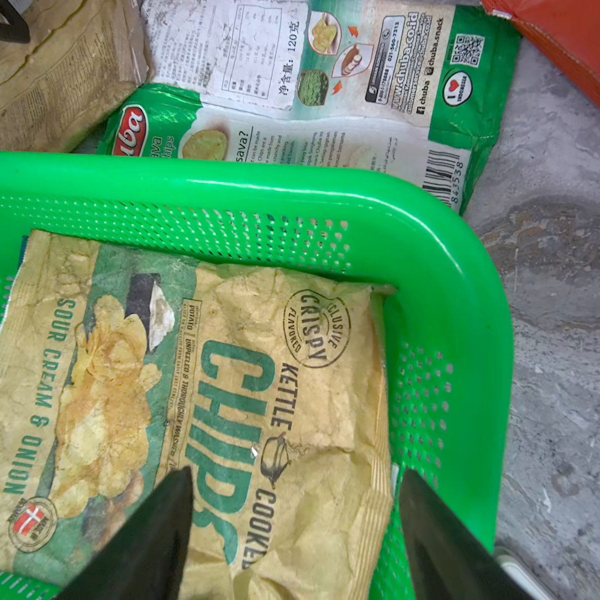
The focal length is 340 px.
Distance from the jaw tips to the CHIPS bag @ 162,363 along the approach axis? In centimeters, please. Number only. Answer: 11.4
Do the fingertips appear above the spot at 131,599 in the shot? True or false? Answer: true
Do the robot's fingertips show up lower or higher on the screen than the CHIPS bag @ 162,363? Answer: lower
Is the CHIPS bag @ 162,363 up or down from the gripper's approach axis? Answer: down
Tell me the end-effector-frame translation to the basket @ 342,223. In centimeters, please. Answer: right 2.0; up 4.7; forward 8.9
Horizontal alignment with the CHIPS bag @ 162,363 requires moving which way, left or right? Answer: left
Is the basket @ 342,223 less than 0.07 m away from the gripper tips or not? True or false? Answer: false
